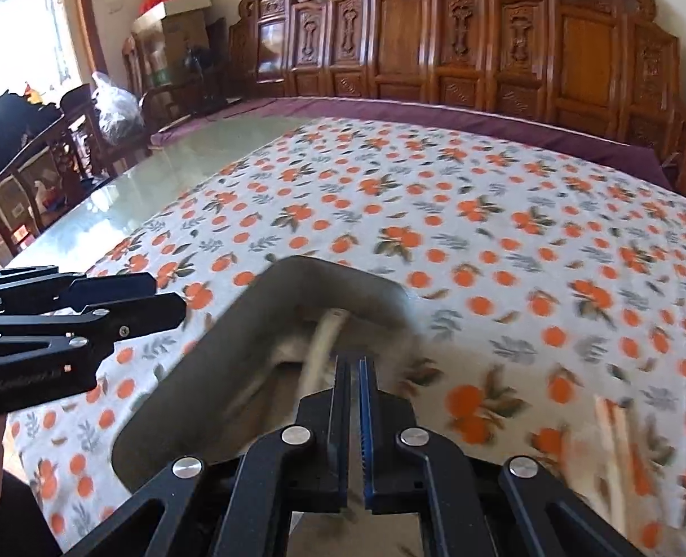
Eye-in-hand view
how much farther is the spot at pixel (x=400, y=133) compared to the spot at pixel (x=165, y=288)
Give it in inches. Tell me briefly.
10.0 inches farther.
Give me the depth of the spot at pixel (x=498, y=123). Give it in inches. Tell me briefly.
Maybe 36.6 inches.
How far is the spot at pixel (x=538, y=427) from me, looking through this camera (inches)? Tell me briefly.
About 7.5 inches.
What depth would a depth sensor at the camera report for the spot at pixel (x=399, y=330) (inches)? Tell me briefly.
About 10.1 inches from the camera.
